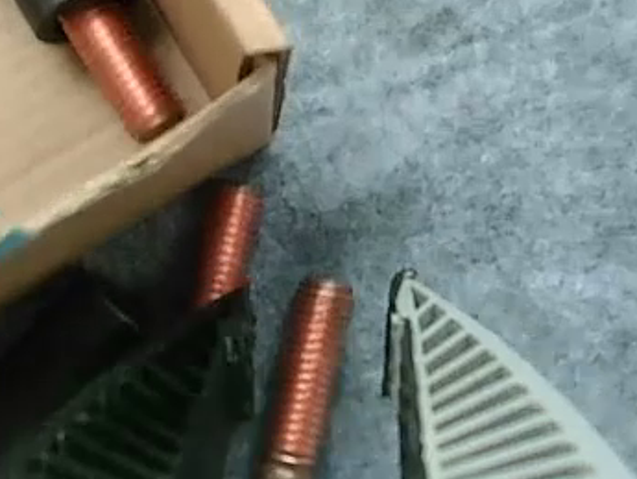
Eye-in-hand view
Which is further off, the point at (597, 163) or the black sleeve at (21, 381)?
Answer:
The point at (597, 163)
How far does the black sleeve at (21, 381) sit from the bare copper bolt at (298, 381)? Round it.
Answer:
0.04m
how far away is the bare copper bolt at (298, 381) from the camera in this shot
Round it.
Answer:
0.13m
